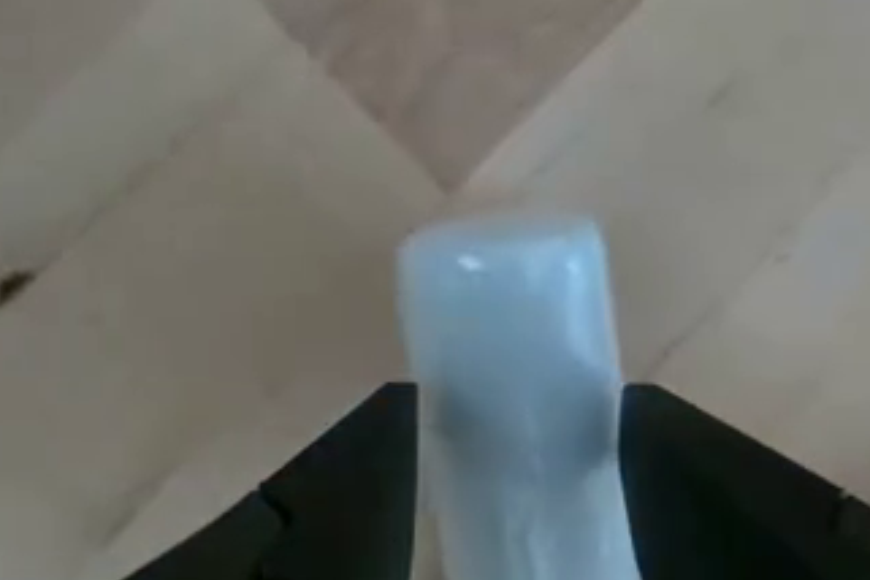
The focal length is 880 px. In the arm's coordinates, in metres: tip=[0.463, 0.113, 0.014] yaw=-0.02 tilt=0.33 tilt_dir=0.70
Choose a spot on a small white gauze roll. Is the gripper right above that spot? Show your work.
Small white gauze roll: at (502, 318)
Where the gripper would land: (507, 406)
Offset right in the image ≈ -0.001 m
Offset up in the image ≈ 0.011 m
Image right, in the arm's axes = (cos(yaw), sin(yaw)) = (cos(-0.02), sin(-0.02)) = (1.000, -0.020)
Image up, in the arm's axes = (-sin(yaw), cos(yaw)) = (0.020, 1.000)
Move = offset right * image right + offset up * image up = -0.001 * (1.000, -0.020) + 0.011 * (0.020, 1.000) = (-0.001, 0.011) m
Goal = tip + move = (0.463, 0.113) + (-0.001, 0.011) = (0.462, 0.124) m
Distance to move = sqrt((-0.001)^2 + 0.011^2) = 0.011 m
Lined up (within 0.02 m)? 0.011 < 0.02, so yes
